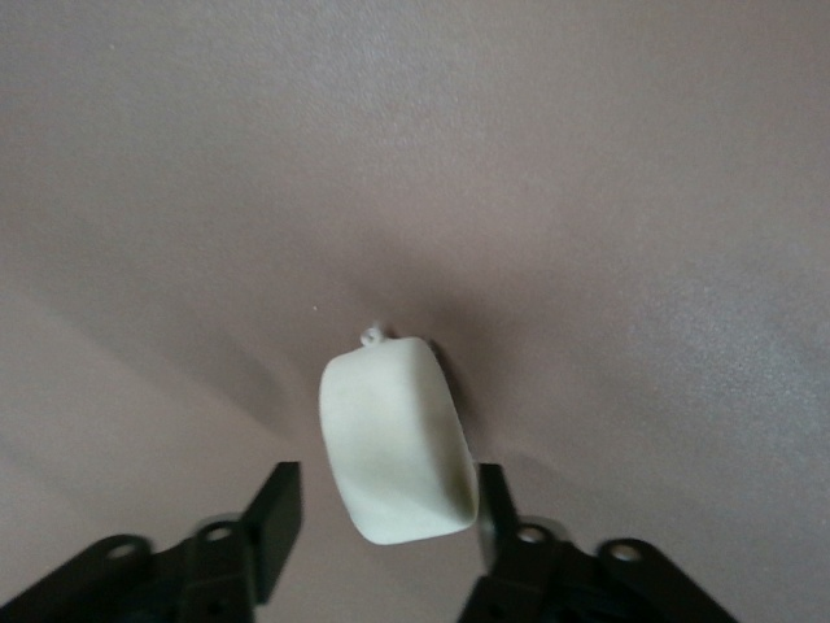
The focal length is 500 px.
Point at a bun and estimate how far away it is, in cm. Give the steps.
Position in the image: (396, 441)
Endpoints: (328, 459), (457, 415)
Span in the image = √((457 - 328)² + (459 - 415)²) = 136 px
Physical span ≈ 4.0 cm
Distance = focal length · physical span / span in the image = 500 · 4.0 / 136 = 14.7 cm
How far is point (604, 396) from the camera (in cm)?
16.6
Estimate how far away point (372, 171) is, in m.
0.16
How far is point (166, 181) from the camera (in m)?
0.17
